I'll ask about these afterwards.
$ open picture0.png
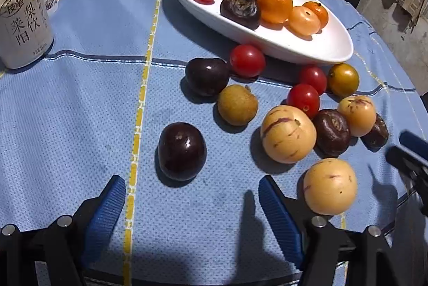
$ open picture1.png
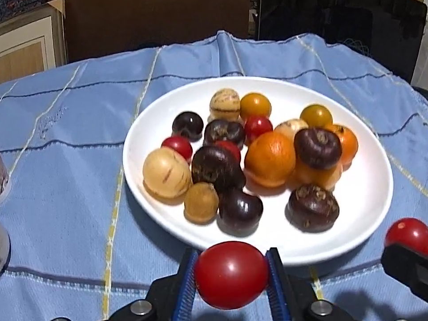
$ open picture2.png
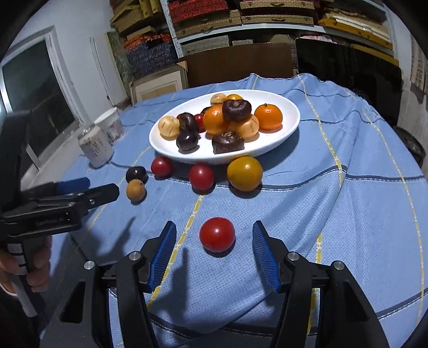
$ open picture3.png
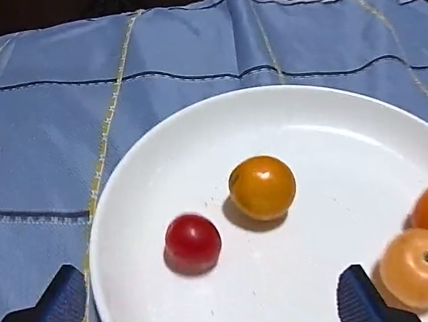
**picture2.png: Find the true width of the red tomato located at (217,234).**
Roughly 30 mm

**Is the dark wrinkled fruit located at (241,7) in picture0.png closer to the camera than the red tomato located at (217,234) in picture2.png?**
No

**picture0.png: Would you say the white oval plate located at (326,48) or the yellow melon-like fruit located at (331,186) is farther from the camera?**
The white oval plate

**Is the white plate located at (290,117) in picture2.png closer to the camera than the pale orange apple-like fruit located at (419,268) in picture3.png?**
No

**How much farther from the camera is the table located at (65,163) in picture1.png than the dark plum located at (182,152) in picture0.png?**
151 mm

